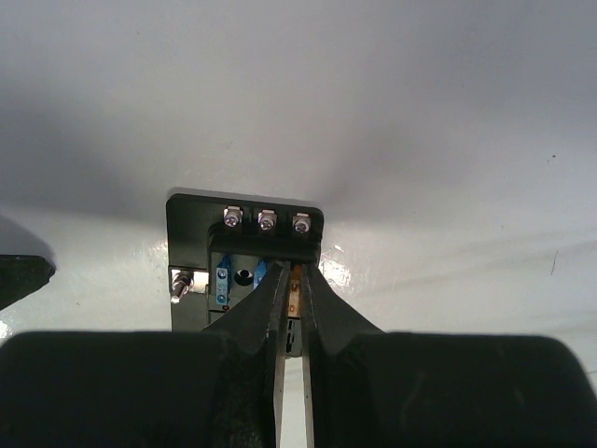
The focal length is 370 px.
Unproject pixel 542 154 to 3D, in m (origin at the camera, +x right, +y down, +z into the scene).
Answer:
(0.105, -0.031, 0.158)

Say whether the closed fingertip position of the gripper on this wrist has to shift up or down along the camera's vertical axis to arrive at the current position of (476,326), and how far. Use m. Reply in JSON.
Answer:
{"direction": "down", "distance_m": 0.036}

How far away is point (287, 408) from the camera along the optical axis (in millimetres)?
224

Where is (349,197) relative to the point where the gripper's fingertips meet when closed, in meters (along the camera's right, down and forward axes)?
(0.027, -0.031, 0.018)

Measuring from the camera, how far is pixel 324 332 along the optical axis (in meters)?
0.077

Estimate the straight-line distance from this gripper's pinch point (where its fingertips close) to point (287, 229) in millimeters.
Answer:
24

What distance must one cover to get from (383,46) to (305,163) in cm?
5.5

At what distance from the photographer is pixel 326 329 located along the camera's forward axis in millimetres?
79

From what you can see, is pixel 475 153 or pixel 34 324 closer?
pixel 475 153

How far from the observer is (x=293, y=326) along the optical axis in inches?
6.75

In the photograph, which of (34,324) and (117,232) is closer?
(117,232)

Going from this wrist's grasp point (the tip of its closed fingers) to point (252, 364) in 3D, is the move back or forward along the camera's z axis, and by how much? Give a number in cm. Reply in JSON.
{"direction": "back", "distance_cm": 9.1}

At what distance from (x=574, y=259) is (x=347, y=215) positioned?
4.59 inches

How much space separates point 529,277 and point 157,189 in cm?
18.7

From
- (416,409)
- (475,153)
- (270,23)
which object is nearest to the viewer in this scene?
(416,409)

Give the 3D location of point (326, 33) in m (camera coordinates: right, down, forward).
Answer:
(0.009, -0.074, 0.139)

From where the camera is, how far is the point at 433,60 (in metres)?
0.142

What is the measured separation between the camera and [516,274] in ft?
0.603

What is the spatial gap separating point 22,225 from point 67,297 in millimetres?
43

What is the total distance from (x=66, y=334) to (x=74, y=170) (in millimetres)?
155

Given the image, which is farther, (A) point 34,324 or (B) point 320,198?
(A) point 34,324

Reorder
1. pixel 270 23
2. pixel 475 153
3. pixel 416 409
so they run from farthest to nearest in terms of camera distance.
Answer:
pixel 475 153
pixel 270 23
pixel 416 409

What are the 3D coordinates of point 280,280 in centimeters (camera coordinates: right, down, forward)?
(-0.7, 1.9, 12.7)

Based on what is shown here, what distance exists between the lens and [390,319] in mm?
196

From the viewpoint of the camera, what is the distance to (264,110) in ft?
0.495

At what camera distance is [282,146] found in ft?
0.515

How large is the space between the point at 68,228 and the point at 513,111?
20.6cm
